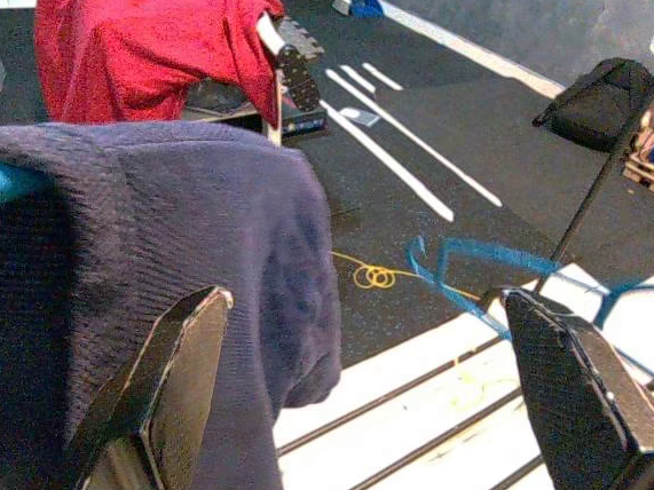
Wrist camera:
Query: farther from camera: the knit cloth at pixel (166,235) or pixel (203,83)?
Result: pixel (203,83)
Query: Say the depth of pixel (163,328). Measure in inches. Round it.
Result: 3
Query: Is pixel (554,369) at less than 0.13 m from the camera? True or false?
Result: True
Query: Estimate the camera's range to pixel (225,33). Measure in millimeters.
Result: 1038
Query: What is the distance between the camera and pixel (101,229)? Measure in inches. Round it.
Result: 4
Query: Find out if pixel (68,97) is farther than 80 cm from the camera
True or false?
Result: True
